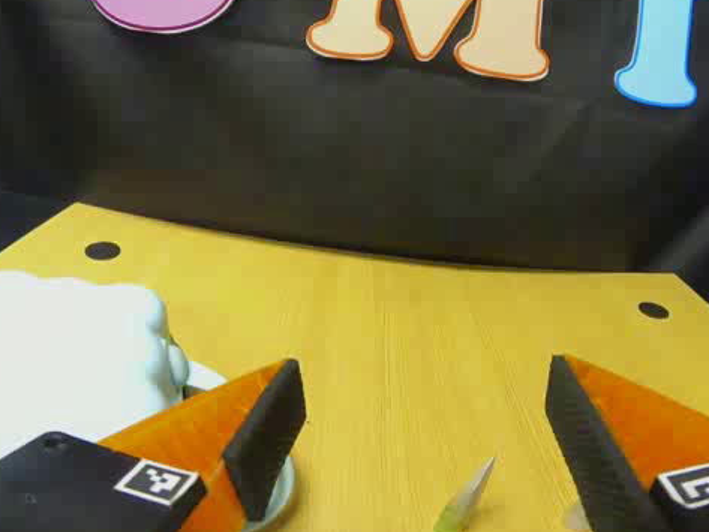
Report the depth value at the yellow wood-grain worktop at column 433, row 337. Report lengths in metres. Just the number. 0.613
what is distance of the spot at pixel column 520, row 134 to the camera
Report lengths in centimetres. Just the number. 65.0
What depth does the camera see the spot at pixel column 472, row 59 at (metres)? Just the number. 0.588
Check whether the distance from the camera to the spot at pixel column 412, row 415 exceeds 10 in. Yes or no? yes
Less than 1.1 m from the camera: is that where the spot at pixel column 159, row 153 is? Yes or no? yes
